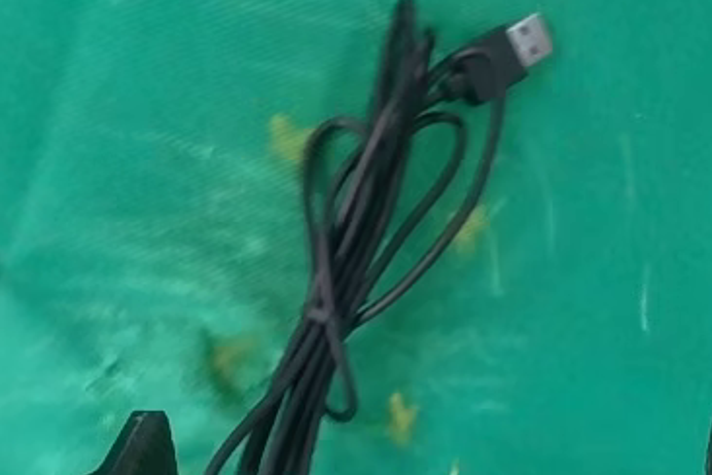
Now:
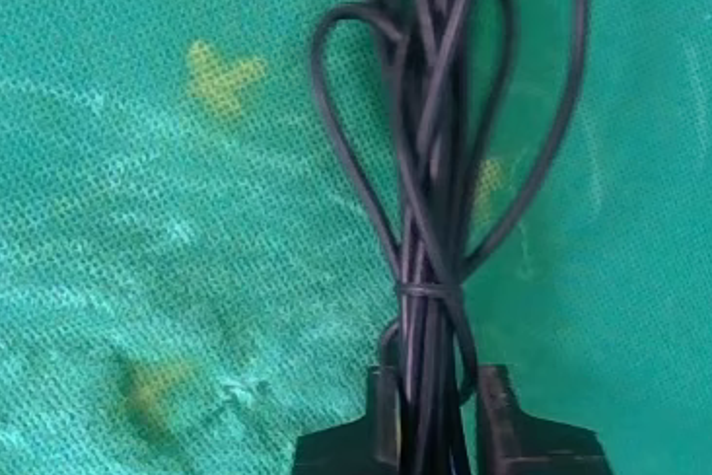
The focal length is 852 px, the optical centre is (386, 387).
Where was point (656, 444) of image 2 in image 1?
[588, 429]
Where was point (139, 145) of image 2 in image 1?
[231, 183]
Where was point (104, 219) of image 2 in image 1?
[204, 233]
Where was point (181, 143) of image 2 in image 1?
[262, 184]
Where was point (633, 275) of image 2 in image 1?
[575, 300]
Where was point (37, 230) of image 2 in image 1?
[160, 238]
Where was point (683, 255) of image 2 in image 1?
[613, 288]
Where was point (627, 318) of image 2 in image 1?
[570, 331]
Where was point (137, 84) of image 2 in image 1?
[235, 141]
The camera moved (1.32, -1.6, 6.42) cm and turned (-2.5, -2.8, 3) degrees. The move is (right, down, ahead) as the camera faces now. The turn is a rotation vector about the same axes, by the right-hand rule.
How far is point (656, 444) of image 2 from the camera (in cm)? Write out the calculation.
Match in image 1: (588, 429)
Lens distortion: small
With the camera's turn undone = (588, 429) rotated by (2.5, 2.8, -3) degrees = (633, 380)
Shift in y = 380 - 444 = -64 px
Pixels from centre = 380 - 387 = -7 px
Depth = (focal length × move down - pixels from centre × move ahead) / shift = (852 × (-1.6) - (-7) × 6.42) / (-64) = (-1363.2 - (-44.94)) / (-64) = -1318.26 / (-64) = 20.6 cm
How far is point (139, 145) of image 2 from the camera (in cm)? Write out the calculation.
Match in image 1: (231, 183)
Lens distortion: small
With the camera's turn undone = (231, 183) rotated by (2.5, 2.8, -3) degrees = (261, 152)
Shift in x = 261 - 139 = 122 px
Pixels from centre = 261 - 386 = -125 px
Depth = (focal length × move right - pixels from centre × move ahead) / shift = (852 × 1.32 - (-125) × 6.42) / 122 = (1124.64 - (-802.5)) / 122 = 1927.14 / 122 = 15.8 cm
